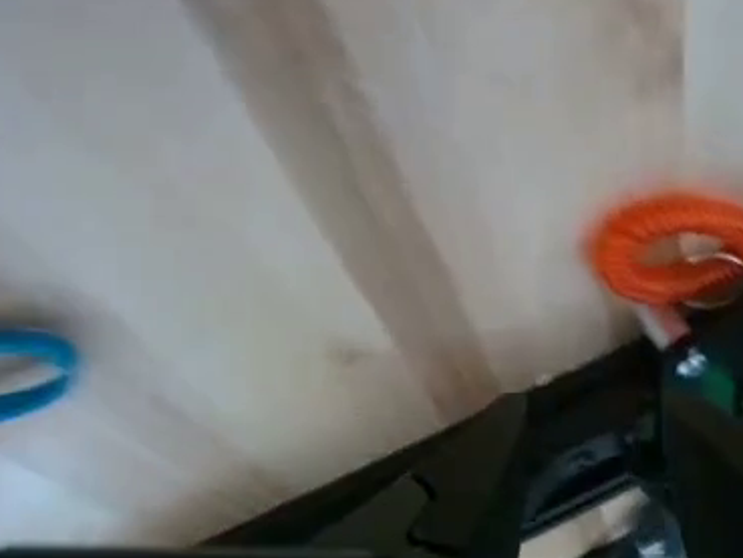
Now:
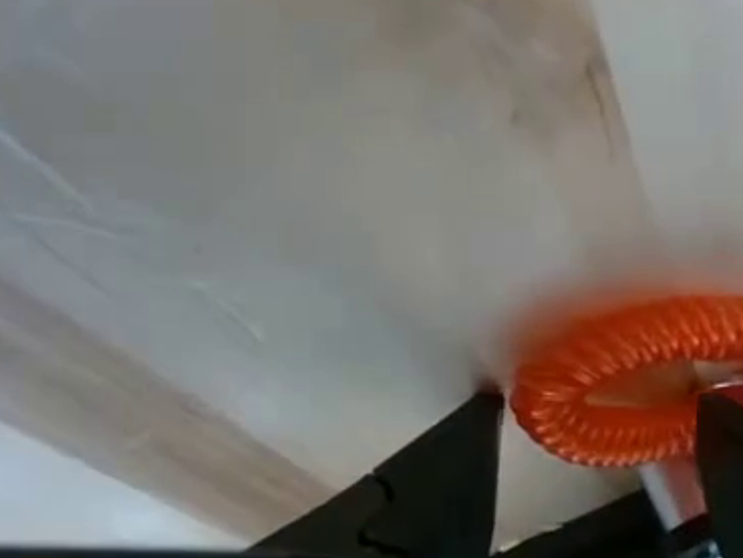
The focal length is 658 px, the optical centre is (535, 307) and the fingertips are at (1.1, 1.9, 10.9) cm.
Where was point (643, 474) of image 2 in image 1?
[642, 320]
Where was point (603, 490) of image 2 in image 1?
[611, 340]
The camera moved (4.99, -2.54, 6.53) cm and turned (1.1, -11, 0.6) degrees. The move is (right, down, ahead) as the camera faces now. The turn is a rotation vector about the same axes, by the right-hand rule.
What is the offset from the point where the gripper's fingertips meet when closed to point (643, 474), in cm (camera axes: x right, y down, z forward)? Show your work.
Same point in image 1: (642, 320)
Lens distortion: small
Without the rotation = (642, 320) rotated by (-1.1, 11, -0.6) degrees = (778, 332)
Disparity in y = 332 − 474 = -142 px
Pixels from centre = 332 − 307 = 25 px
Depth = (focal length × move down − pixels from centre × move ahead) / disparity = (658 × (-2.54) − 25 × 6.53) / (-142) = (-1671.32 − 163.25) / (-142) = -1834.57 / (-142) = 12.9 cm
Right of the camera = (x − centre x) × depth / focal length = (643 − 535) × 12.9 / 658 = 2.1 cm
Down from the camera = (y − centre y) × depth / focal length = (474 − 307) × 12.9 / 658 = 3.3 cm
Offset = (right, down, depth) − fingertips = (2.1, 3.3, 12.9) − (1.1, 1.9, 10.9) = (1.0, 1.4, 2.0) cm
Would closing now pinch that exact spot? no
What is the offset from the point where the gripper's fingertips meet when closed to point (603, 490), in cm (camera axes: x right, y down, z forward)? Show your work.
Same point in image 1: (611, 340)
Lens distortion: small
Without the rotation = (611, 340) rotated by (-1.1, 11, -0.6) degrees = (744, 353)
Disparity in x = 744 − 603 = 141 px
Pixels from centre = 744 − 535 = 209 px
Depth = (focal length × move right − pixels from centre × move ahead) / disparity = (658 × 4.99 − 209 × 6.53) / 141 = (3283.42 − 1364.77) / 141 = 1918.65 / 141 = 13.6 cm
Right of the camera = (x − centre x) × depth / focal length = (603 − 535) × 13.6 / 658 = 1.4 cm
Down from the camera = (y − centre y) × depth / focal length = (490 − 307) × 13.6 / 658 = 3.8 cm
Offset = (right, down, depth) − fingertips = (1.4, 3.8, 13.6) − (1.1, 1.9, 10.9) = (0.3, 1.9, 2.7) cm
Would closing now pinch that exact spot? no
